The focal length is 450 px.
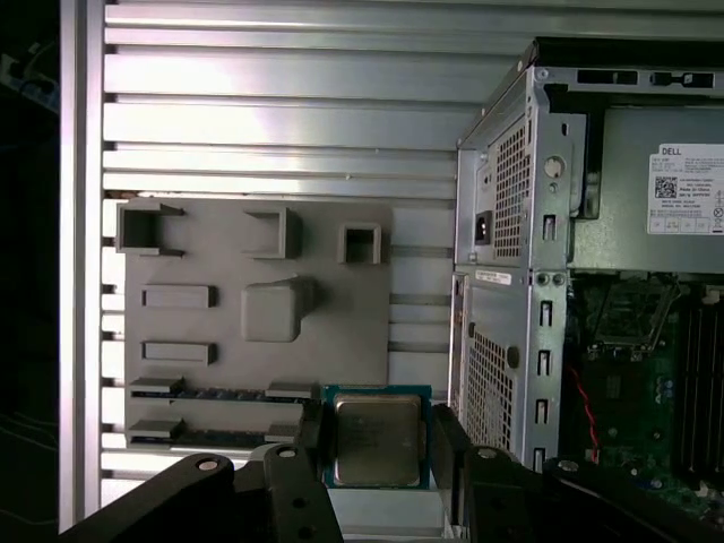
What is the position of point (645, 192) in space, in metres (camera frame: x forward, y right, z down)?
(0.210, 0.135, -0.041)

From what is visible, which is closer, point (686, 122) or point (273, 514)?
point (273, 514)

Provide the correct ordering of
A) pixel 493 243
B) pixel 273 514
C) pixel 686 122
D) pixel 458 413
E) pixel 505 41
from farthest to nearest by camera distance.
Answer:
pixel 505 41 → pixel 458 413 → pixel 493 243 → pixel 686 122 → pixel 273 514

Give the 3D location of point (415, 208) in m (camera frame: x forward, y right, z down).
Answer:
(0.367, 0.046, -0.058)

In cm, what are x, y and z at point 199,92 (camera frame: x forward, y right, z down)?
(36.6, -13.2, -15.5)

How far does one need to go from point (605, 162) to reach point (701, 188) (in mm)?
48

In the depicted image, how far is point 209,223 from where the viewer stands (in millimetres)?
365

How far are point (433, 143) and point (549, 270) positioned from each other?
200 mm

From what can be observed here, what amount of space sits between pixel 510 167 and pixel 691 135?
9.0cm

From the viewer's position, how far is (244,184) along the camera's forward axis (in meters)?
0.370

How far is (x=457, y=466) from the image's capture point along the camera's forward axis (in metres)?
0.118

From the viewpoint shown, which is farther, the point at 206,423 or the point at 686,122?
the point at 206,423

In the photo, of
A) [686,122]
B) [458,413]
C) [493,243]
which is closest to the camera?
[686,122]

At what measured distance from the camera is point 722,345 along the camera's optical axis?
0.349 m

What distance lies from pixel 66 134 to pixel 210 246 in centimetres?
15.5

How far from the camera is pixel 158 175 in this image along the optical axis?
1.216ft

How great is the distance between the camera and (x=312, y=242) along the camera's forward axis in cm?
36.5

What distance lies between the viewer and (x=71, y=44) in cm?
36.7

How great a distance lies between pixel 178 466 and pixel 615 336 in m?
0.351

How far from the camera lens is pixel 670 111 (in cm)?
20.7

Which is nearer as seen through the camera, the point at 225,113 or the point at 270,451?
the point at 270,451

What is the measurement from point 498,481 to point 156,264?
0.340m

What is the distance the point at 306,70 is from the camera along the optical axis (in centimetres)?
36.4
